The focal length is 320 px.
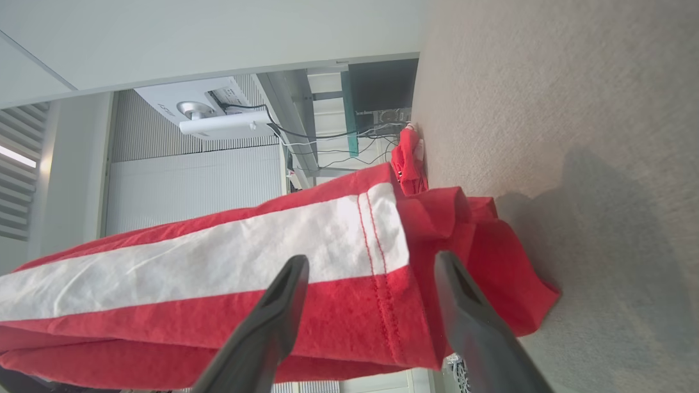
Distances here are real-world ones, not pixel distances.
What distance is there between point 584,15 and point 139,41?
0.942 meters

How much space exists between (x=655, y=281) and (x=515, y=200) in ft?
0.340

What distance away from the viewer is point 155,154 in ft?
9.845

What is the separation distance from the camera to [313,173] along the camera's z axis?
69.17 inches

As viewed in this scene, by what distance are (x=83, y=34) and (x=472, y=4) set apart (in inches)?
34.81

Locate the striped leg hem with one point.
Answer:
(369, 246)

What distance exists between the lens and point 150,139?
119.82 inches

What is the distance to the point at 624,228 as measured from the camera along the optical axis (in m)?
0.131

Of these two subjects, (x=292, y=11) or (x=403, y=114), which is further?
(x=403, y=114)

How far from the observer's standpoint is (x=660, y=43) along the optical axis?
0.105 metres

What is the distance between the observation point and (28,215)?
7.697ft

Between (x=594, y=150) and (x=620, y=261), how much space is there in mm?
53

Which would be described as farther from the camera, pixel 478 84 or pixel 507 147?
pixel 478 84

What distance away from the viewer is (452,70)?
0.320 m

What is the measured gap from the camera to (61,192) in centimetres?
253.4

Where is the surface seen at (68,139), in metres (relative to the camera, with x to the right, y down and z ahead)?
(-2.239, -0.452, 2.658)

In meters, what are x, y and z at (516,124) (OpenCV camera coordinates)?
(0.108, -0.047, 0.205)

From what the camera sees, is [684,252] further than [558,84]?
No
